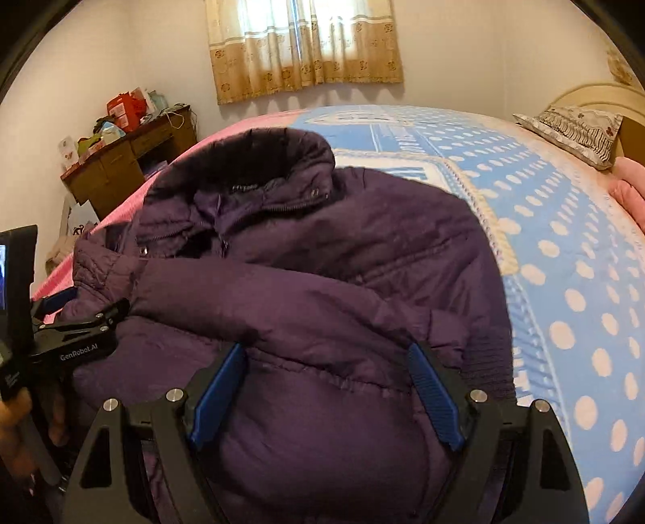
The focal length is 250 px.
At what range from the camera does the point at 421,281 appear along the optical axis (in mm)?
154

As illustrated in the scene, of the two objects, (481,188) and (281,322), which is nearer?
(281,322)

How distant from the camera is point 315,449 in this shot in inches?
3.08

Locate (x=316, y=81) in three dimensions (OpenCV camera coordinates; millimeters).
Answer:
(-57, -1419, 1374)

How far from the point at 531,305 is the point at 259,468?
0.218 meters

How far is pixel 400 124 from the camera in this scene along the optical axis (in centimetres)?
58.8

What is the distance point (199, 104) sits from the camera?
1.519 meters

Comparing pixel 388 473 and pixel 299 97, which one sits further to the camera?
pixel 299 97

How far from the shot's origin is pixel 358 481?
0.069 m

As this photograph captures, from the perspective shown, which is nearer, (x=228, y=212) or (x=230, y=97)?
(x=228, y=212)

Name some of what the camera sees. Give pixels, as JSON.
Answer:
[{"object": "curtained window", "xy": [304, 44]}, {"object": "bed", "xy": [564, 250]}, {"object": "cluttered wooden table", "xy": [121, 161]}, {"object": "purple jacket", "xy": [302, 282]}]

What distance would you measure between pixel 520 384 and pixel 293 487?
149 mm

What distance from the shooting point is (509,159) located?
388 mm

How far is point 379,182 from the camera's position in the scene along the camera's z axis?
247 millimetres

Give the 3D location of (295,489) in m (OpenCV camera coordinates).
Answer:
(-0.011, 0.078, 0.066)

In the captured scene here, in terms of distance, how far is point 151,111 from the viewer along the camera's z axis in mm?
1312

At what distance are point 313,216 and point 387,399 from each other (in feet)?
0.514

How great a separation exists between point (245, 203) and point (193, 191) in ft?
0.312
